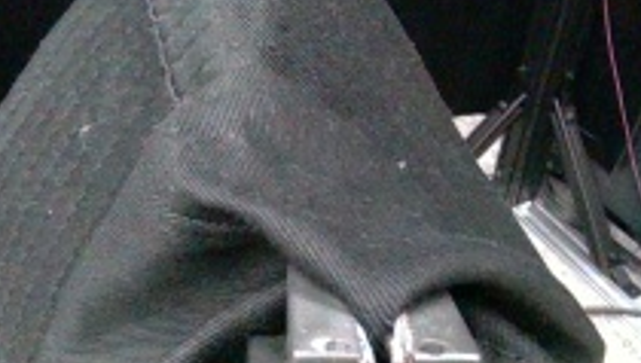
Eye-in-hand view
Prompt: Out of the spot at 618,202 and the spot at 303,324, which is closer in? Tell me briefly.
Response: The spot at 303,324, I think.

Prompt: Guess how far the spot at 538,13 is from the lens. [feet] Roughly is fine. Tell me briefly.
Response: About 5 feet from the camera.

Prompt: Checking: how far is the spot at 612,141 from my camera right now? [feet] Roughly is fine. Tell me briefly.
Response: I'd say 5 feet.

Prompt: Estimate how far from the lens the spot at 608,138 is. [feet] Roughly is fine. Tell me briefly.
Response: 5 feet, roughly.

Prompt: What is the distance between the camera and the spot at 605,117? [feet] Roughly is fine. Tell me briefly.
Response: It's roughly 5 feet from the lens.

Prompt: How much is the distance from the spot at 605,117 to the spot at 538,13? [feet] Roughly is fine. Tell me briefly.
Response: Roughly 1 foot in a straight line.

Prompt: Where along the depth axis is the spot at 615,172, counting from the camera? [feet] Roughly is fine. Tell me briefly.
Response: I'd estimate 5 feet.

